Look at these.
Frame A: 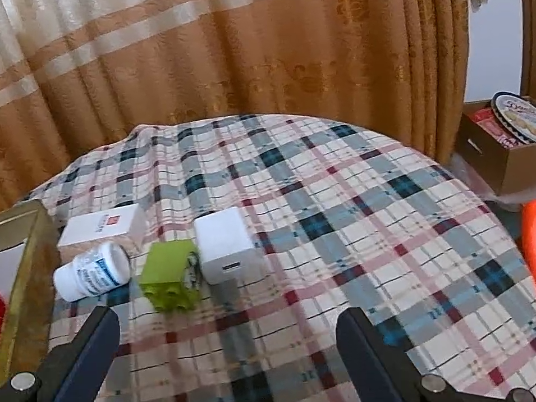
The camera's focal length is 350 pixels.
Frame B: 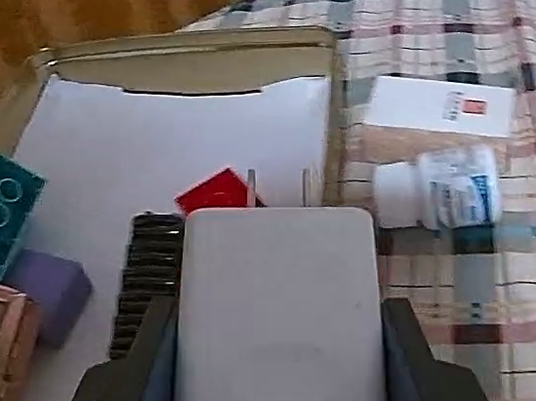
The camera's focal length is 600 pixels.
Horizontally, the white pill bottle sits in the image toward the right.
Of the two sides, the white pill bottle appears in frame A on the left.
